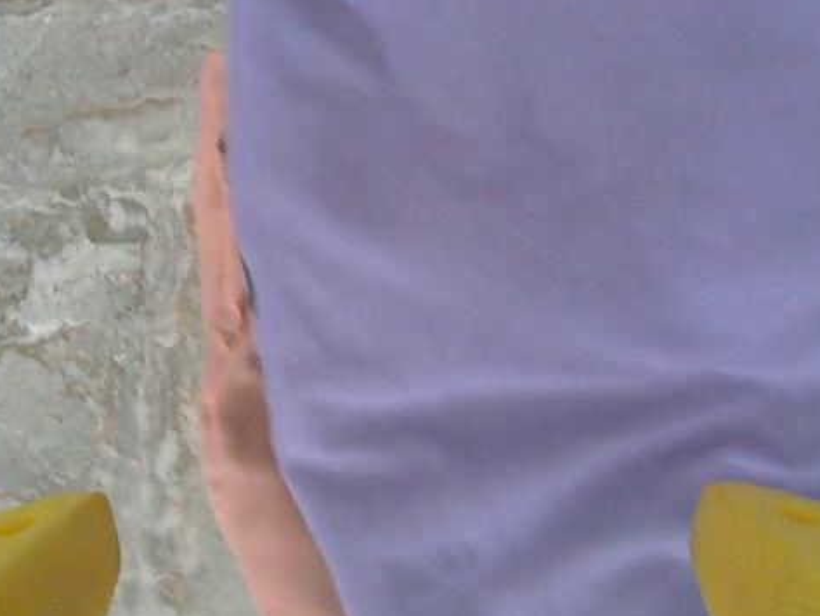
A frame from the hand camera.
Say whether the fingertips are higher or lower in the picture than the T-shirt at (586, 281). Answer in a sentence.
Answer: The fingertips are lower in the picture.
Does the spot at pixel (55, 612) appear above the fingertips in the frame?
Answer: No.
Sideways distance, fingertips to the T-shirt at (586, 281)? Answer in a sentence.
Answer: I need to move sideways to line up with the T-shirt at (586, 281), and the move is 0.046 metres right.
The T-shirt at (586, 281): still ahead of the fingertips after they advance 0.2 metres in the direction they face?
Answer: no
